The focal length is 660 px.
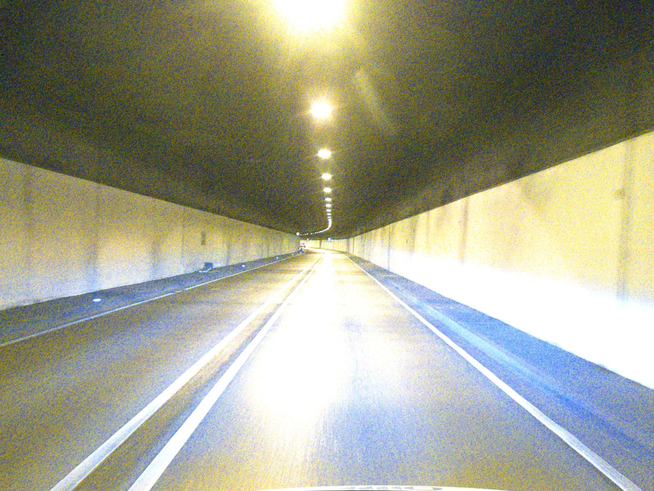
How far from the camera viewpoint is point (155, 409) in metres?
6.33

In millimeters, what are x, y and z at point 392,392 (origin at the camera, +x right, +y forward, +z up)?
(721, 7219, -1534)

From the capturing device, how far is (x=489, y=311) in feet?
45.8

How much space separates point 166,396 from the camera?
6966mm

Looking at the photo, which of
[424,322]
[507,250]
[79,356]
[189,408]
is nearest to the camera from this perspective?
[189,408]

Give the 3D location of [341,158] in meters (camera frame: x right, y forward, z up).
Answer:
(0.54, 24.69, 3.11)

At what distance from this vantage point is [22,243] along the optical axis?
13366 millimetres

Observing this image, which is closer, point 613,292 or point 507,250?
point 613,292

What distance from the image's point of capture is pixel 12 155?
41.7 ft

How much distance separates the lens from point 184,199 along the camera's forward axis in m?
27.2

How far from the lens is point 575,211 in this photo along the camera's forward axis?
9.19m

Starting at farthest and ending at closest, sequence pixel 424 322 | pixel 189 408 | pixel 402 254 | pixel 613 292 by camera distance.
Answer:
pixel 402 254 → pixel 424 322 → pixel 613 292 → pixel 189 408

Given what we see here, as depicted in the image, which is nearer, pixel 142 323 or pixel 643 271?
pixel 643 271

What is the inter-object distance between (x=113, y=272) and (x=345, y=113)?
311 inches

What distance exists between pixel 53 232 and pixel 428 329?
8.41 meters

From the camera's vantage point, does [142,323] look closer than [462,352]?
No

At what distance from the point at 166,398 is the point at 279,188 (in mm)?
34796

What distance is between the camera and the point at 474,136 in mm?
16382

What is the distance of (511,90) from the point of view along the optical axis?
12993 millimetres

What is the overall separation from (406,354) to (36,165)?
8.69 m

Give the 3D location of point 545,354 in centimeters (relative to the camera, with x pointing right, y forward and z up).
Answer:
(305, 910, -145)

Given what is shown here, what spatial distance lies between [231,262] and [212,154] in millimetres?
15324

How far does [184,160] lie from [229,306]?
1132 centimetres
